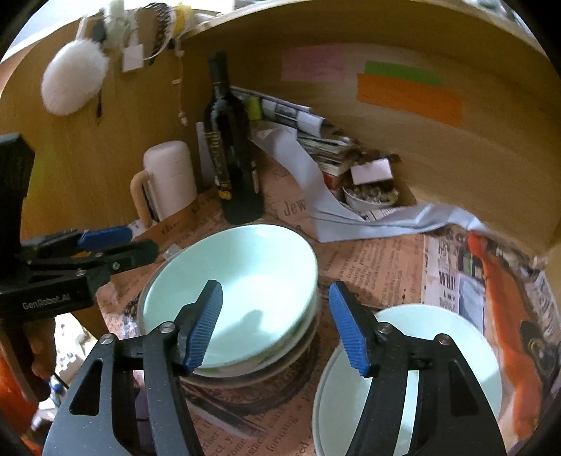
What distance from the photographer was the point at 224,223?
0.360 meters

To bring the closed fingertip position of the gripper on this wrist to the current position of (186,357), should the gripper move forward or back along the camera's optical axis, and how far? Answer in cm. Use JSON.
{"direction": "back", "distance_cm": 6.7}

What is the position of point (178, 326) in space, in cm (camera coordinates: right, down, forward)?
(-3.8, 3.6, 7.4)

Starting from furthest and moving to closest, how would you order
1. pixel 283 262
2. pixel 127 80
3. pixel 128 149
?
pixel 128 149
pixel 127 80
pixel 283 262

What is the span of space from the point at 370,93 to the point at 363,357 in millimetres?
408

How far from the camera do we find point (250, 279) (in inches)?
7.82

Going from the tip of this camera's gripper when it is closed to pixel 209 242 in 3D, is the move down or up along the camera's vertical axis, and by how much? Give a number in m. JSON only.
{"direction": "up", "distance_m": 0.028}

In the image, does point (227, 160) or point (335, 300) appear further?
point (227, 160)

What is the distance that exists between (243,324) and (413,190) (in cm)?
38.1

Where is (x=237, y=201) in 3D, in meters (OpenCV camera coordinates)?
(-0.057, -0.051, 0.334)

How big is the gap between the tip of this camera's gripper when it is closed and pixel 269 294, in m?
0.056

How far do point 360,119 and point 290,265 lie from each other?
32.7 cm

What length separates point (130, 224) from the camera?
330 millimetres

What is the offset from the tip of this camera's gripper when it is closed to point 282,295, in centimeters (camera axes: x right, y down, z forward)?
(0.5, 1.5, 4.8)

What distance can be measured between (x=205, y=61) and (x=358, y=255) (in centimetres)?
43.1

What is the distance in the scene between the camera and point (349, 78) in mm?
309

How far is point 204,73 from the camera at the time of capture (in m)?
0.312

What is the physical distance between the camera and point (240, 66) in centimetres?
37.2

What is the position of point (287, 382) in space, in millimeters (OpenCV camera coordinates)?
(11, 121, 147)

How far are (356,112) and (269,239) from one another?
1.041 ft

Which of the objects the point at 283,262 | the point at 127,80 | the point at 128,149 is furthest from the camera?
the point at 128,149

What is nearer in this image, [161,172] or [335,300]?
[335,300]

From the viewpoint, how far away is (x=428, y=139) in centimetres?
28.4

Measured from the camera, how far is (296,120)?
302mm

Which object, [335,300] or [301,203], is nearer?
[335,300]

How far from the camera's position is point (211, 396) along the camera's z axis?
0.443ft

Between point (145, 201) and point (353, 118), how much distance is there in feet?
1.292
